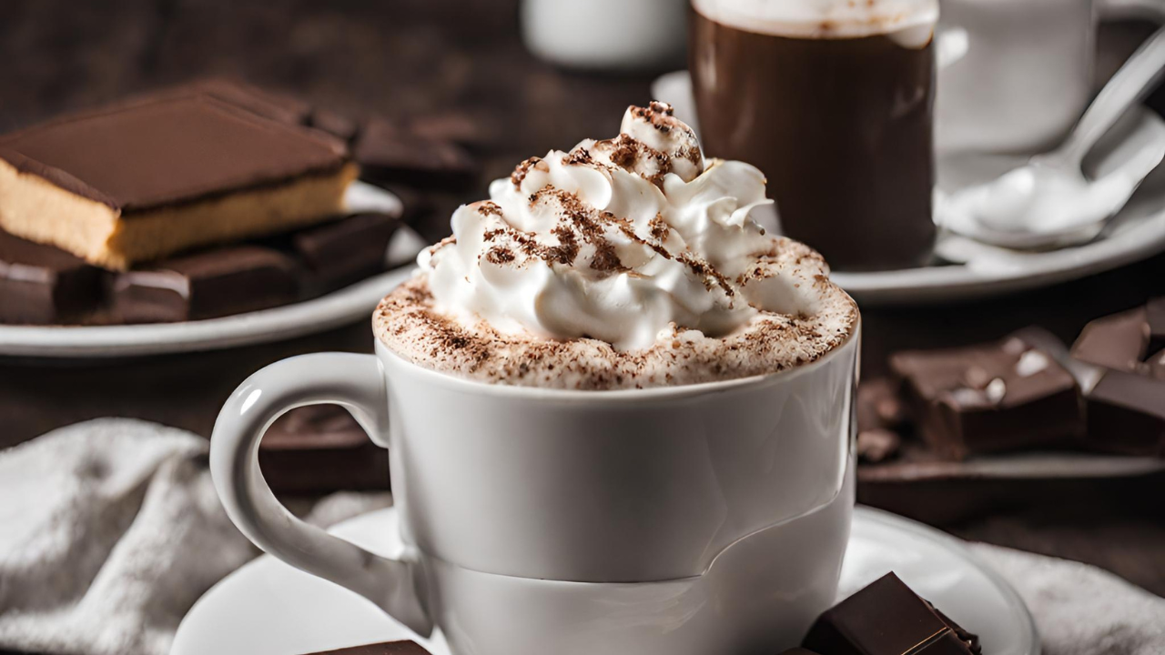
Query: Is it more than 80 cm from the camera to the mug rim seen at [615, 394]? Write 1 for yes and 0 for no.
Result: 0
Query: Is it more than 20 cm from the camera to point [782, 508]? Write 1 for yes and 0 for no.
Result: 1
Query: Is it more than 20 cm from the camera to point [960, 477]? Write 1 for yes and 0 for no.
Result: 1
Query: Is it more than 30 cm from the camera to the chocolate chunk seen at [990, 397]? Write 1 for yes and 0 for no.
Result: 1
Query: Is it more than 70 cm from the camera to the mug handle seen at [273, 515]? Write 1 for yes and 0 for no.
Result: 0
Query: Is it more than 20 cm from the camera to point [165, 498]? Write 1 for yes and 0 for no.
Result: 1
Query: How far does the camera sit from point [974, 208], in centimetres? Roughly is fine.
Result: About 59 cm
